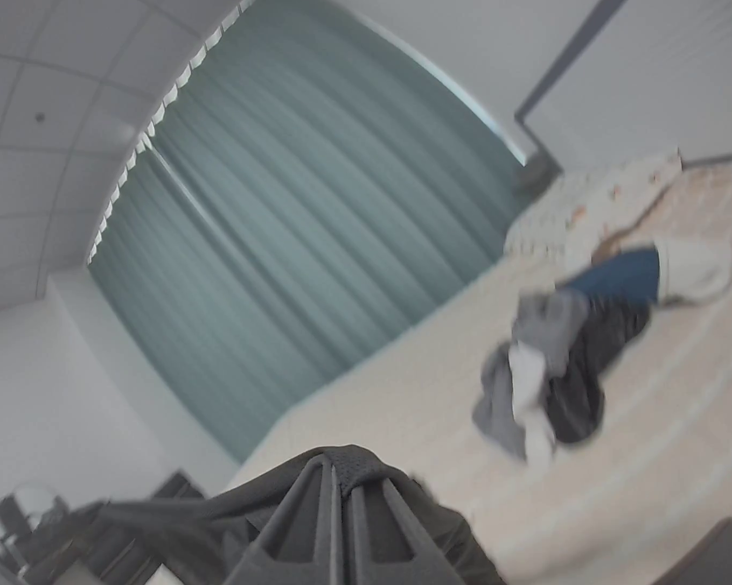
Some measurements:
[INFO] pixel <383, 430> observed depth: 67 centimeters
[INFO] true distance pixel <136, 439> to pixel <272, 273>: 208 centimeters
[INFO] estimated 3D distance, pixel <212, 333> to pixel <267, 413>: 80 centimeters
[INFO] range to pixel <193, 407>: 224 centimeters
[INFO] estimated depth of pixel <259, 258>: 179 centimeters
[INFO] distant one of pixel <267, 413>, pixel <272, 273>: pixel <267, 413>
